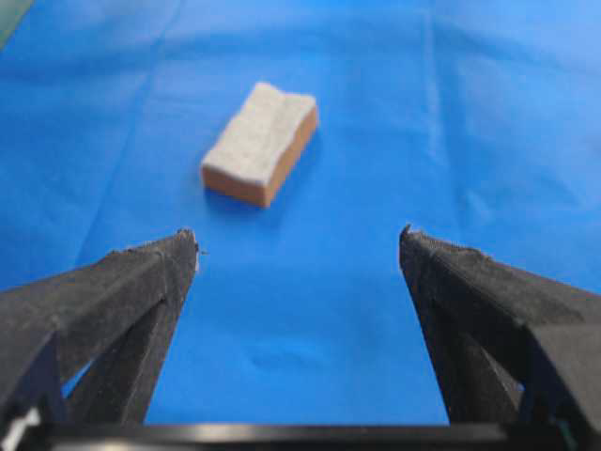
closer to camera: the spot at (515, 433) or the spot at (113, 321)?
spot at (515, 433)

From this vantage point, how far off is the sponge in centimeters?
45.2

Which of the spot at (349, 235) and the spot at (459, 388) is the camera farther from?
spot at (349, 235)

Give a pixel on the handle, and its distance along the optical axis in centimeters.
Not in this picture

